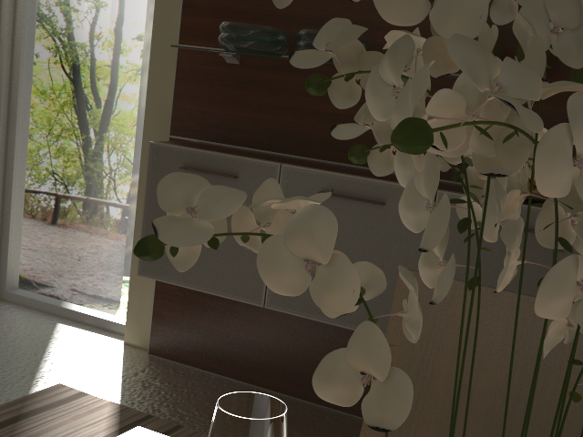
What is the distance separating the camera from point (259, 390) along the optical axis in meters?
3.56

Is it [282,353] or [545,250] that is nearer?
[545,250]

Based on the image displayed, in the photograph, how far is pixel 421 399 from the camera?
1372 millimetres

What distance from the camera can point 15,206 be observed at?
437cm

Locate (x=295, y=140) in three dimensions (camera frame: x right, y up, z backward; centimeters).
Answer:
(2, 33, -341)

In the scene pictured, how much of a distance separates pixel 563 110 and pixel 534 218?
0.50 meters

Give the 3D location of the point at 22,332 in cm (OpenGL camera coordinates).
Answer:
(-131, -56, -396)

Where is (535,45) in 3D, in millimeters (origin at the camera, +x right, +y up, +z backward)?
(101, 72, -334)

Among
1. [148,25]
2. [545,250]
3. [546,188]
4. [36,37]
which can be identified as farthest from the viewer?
[36,37]

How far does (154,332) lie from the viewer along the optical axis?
3828 mm

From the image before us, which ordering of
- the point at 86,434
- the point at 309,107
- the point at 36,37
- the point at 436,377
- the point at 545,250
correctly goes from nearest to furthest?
the point at 436,377, the point at 545,250, the point at 86,434, the point at 309,107, the point at 36,37

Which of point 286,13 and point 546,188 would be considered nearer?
point 546,188

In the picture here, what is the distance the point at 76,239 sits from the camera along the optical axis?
4203 millimetres

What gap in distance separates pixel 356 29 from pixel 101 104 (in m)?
3.81

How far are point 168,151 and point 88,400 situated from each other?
1044mm

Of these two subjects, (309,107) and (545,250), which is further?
(309,107)

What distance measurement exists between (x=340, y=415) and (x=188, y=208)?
3.15 m

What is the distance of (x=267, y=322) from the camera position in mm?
3545

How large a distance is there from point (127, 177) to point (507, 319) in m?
2.95

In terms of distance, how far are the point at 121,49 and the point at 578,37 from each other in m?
3.81

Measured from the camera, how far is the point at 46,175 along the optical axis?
4.26 metres

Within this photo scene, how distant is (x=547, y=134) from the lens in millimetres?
291

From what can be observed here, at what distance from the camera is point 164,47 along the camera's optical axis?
3.72 metres
